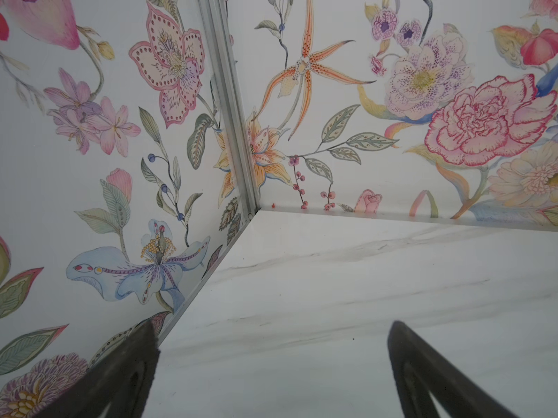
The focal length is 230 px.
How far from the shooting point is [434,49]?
352 mm

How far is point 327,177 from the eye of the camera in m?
0.502

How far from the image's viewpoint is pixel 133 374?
0.080 m

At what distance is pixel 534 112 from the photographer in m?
0.346

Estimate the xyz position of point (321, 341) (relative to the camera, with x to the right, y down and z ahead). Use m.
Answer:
(0.048, 0.143, 0.273)

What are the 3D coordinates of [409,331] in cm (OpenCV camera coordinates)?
(4.8, 4.2, 8.8)

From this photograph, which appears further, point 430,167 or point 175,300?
point 430,167

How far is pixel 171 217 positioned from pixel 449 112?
478 mm

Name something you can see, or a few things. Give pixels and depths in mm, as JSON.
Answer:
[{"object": "corner post", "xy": [231, 108], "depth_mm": 477}]

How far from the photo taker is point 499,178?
1.315ft

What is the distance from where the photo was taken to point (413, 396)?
8.3 cm

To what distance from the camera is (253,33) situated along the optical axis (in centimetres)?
42.4

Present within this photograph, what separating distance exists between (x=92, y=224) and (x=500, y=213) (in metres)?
0.634

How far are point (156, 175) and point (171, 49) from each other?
0.610 feet

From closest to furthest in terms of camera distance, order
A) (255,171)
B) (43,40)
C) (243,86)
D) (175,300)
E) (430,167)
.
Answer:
(43,40)
(175,300)
(430,167)
(243,86)
(255,171)

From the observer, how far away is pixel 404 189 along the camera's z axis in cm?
46.0

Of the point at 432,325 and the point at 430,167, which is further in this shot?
the point at 430,167

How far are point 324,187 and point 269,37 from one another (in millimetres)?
289
